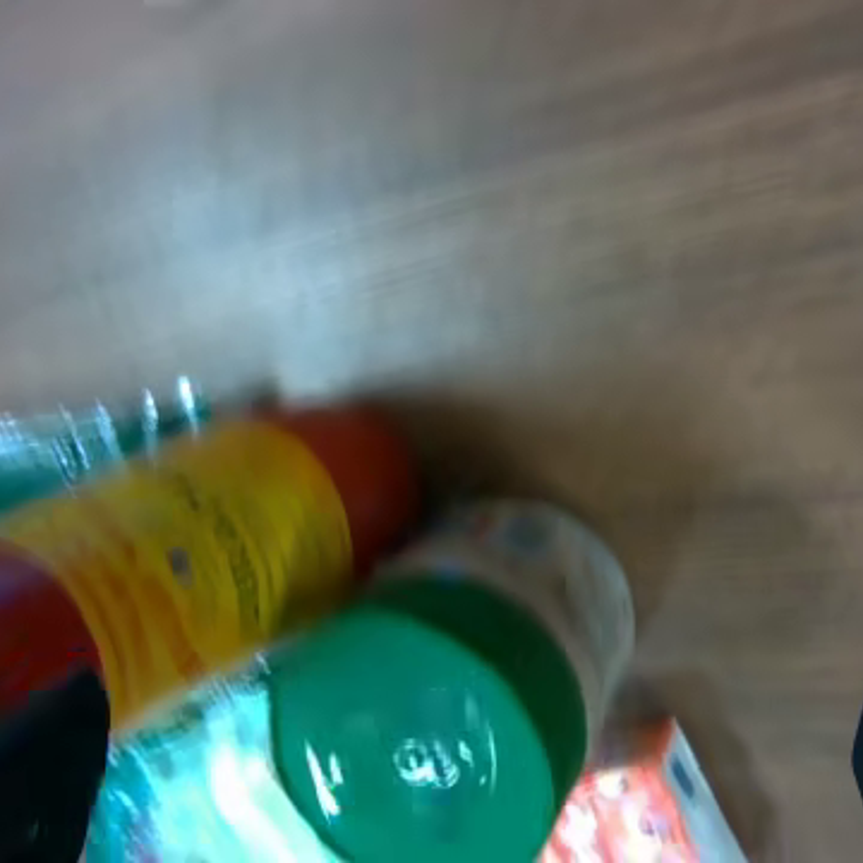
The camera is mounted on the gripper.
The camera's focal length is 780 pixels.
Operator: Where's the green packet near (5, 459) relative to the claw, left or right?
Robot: left
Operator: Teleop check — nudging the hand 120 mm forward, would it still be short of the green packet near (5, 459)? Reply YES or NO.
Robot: YES
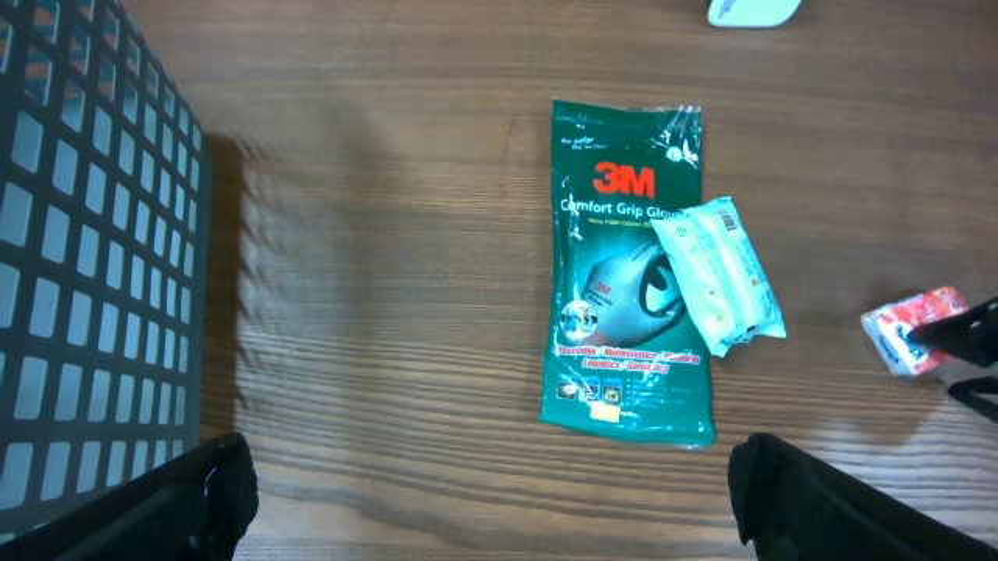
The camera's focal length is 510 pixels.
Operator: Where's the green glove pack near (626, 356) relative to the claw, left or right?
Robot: right
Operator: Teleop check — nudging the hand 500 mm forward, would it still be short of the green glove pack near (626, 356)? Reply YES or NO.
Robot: NO
